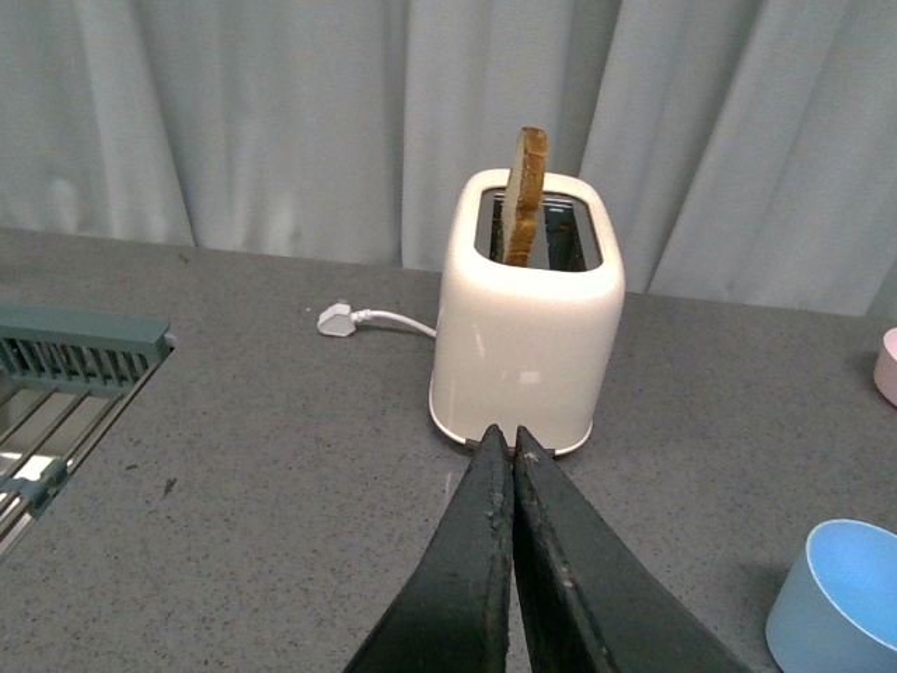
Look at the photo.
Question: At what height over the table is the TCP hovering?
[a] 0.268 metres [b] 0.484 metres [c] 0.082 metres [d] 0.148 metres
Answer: [a] 0.268 metres

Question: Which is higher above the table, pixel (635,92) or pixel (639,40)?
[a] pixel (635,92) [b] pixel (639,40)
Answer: [b] pixel (639,40)

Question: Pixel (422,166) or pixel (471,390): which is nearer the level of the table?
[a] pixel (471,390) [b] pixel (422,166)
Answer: [a] pixel (471,390)

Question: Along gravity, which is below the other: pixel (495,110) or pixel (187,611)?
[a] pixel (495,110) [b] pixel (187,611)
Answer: [b] pixel (187,611)

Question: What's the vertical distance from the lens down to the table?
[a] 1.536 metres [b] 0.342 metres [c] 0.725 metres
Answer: [b] 0.342 metres

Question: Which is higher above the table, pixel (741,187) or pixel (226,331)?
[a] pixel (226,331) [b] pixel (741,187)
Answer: [b] pixel (741,187)

